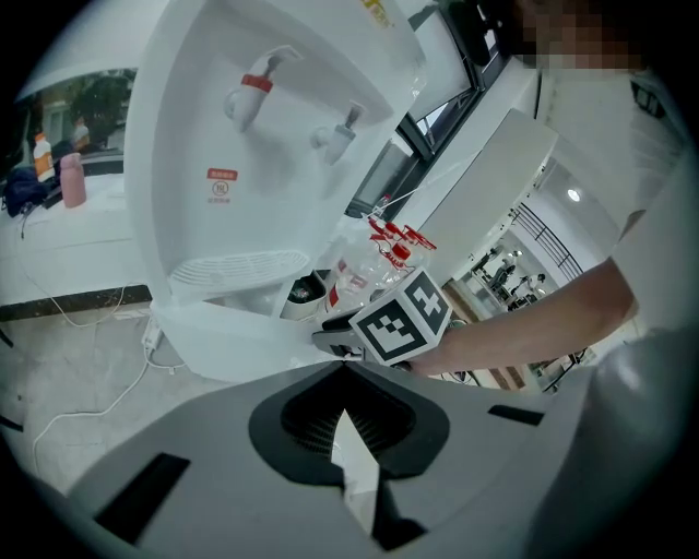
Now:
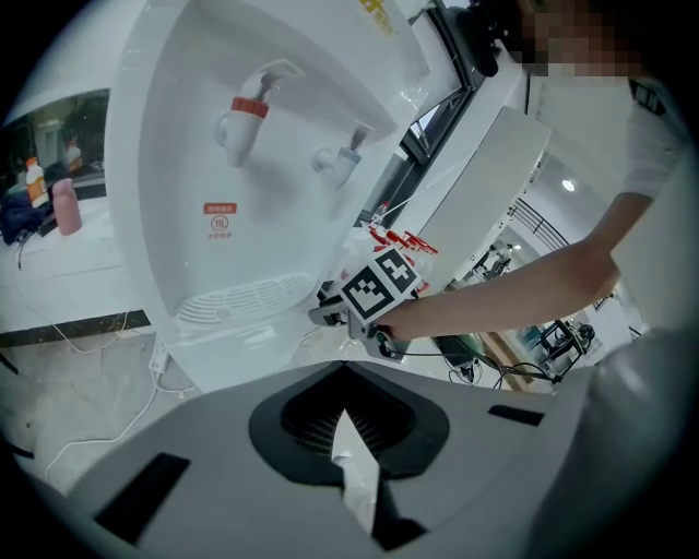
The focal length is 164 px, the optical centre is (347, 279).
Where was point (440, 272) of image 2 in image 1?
[438, 269]
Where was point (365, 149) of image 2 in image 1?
[361, 130]
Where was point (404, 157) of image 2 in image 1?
[409, 153]
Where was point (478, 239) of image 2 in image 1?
[478, 239]
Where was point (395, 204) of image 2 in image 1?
[397, 197]
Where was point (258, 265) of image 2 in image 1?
[253, 236]
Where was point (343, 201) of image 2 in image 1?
[339, 180]
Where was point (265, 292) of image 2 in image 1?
[259, 262]
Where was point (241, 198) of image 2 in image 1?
[243, 167]
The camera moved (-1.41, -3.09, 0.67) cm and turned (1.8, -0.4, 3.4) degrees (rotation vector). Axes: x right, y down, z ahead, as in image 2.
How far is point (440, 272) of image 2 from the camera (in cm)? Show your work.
Match in image 1: (438, 269)
Lens distortion: too large to triangulate
Depth ~ 117.6 cm
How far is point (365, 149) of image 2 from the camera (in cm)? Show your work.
Match in image 1: (361, 130)
Lens distortion: too large to triangulate
Depth ~ 18.5 cm
